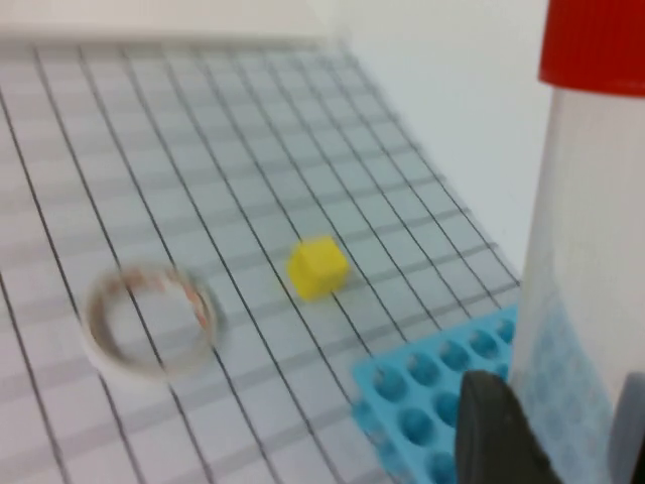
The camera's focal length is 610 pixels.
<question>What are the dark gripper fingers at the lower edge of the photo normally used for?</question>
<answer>Grasping and holding objects.</answer>
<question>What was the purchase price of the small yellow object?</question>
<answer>The photo does not show its price, so this cannot be determined.</answer>
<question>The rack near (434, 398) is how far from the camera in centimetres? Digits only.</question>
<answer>46.0</answer>
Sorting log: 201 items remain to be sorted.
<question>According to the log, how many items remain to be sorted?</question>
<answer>201 items.</answer>
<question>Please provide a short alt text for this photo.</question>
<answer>A white object with a red top appears close to the camera above a gridded white surface with a yellow block, a pale ring and a blue piece with round holes.</answer>
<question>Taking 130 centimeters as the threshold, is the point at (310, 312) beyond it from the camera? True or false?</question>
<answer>False</answer>
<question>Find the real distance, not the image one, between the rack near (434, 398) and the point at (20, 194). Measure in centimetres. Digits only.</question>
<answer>36.8</answer>
